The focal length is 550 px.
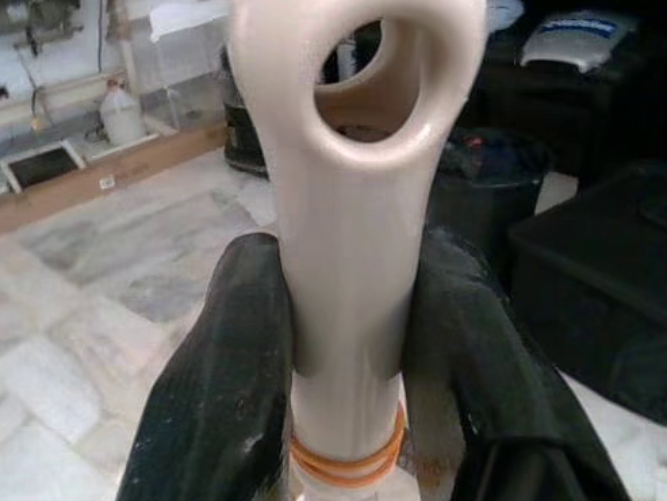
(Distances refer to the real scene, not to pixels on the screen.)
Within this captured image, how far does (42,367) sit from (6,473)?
24.5cm

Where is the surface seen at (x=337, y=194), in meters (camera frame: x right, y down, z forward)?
(0.000, -0.007, 0.067)

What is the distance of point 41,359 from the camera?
116.1 centimetres

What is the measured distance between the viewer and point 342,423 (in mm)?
100

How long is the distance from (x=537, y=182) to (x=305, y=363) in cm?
113.4

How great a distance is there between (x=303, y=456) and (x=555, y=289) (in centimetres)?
95.3

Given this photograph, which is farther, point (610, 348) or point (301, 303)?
point (610, 348)

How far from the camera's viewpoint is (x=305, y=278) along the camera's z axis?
0.258 ft

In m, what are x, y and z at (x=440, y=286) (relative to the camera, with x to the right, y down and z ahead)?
(0.016, 0.005, 0.082)

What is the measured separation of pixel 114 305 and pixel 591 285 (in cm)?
101.3

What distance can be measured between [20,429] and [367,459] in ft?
3.690

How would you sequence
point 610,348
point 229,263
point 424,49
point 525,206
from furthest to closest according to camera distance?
1. point 525,206
2. point 610,348
3. point 229,263
4. point 424,49

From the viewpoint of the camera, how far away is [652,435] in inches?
37.27

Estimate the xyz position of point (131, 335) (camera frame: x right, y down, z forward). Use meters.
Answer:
(-0.446, 0.187, 1.204)

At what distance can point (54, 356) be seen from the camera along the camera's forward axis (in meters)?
1.166

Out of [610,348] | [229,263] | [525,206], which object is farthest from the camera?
[525,206]

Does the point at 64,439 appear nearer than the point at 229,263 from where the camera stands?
No

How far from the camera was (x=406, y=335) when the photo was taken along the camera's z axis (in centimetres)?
9.1

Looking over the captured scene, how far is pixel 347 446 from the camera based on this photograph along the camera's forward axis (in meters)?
0.105

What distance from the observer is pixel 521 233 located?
3.298ft

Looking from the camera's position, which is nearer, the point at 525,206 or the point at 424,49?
the point at 424,49

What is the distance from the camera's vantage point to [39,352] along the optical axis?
1.180m
